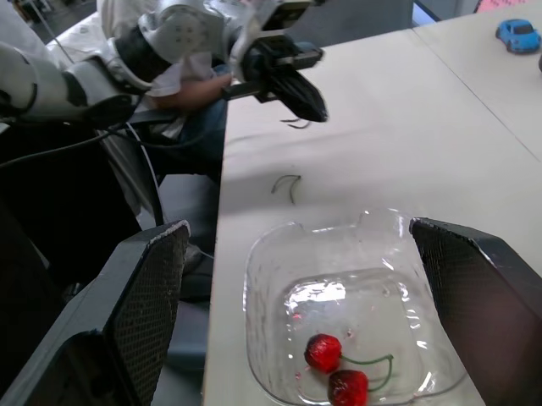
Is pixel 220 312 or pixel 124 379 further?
pixel 220 312

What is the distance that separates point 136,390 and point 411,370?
0.868 ft

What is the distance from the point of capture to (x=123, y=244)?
75mm

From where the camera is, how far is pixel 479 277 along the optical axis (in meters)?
0.07

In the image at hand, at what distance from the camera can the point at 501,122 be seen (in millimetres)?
442

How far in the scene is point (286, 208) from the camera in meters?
0.42

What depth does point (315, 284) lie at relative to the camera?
1.106 ft

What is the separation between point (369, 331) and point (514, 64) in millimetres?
509

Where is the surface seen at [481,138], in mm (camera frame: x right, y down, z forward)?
(274, -84, 429)

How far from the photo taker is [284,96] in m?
0.34

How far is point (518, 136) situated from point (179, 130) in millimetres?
839

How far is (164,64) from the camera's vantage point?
38.7 centimetres

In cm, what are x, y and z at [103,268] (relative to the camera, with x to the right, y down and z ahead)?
(-3.5, 1.4, 6.8)

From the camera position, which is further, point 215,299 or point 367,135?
point 367,135

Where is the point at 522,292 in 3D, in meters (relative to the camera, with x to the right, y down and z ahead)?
(0.046, 0.016, 0.060)

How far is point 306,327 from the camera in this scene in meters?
0.31

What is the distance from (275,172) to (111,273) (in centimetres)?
40.7

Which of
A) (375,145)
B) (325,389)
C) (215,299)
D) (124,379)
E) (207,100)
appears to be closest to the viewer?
(124,379)

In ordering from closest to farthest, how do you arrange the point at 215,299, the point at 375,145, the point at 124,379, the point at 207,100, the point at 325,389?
the point at 124,379
the point at 325,389
the point at 215,299
the point at 375,145
the point at 207,100

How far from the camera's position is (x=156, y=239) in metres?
0.08

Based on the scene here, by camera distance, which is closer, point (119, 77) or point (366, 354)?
point (366, 354)

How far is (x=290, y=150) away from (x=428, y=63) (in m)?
0.32

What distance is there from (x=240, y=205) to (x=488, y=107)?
0.38 metres
